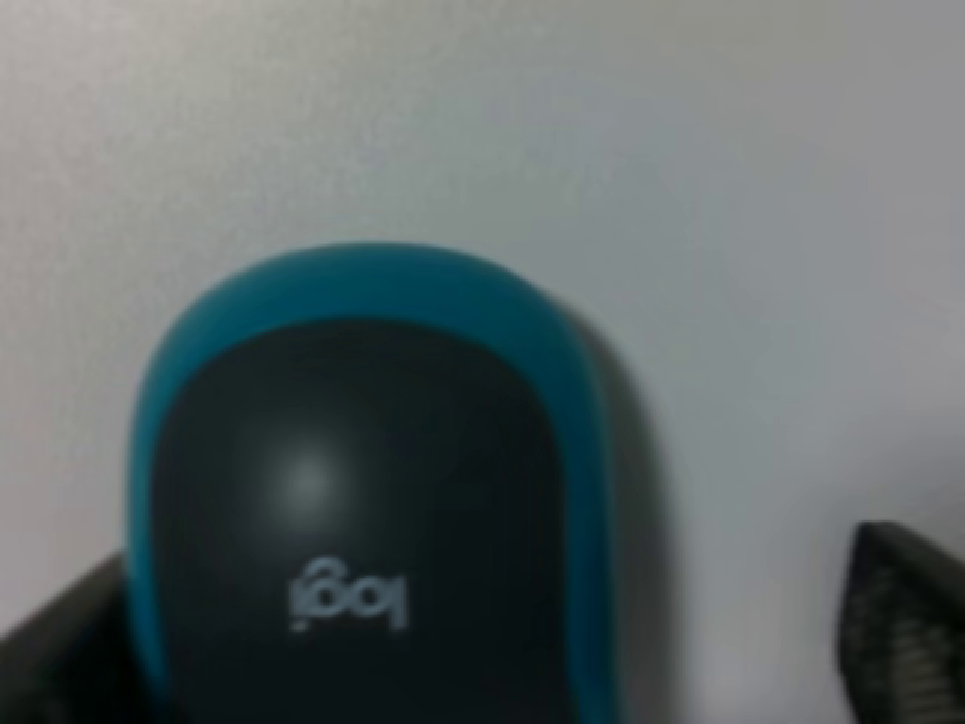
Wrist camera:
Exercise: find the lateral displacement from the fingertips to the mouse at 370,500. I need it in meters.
0.014 m left, more or less.
